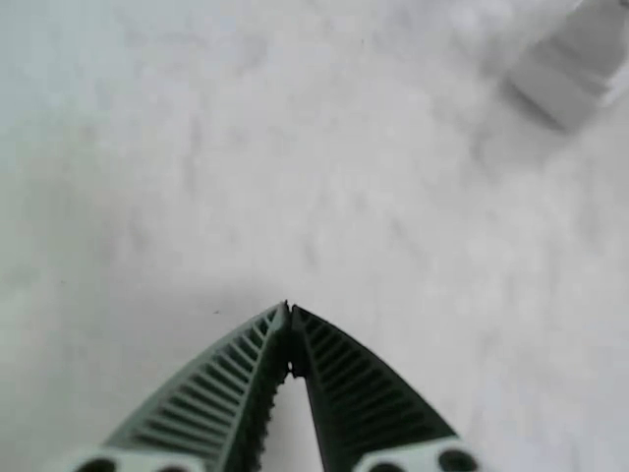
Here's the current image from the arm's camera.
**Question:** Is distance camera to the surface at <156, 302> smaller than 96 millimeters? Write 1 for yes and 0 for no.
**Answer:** 0

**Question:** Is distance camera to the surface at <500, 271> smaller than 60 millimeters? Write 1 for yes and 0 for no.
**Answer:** 0

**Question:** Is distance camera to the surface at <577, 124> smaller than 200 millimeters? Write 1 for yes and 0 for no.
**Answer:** 1

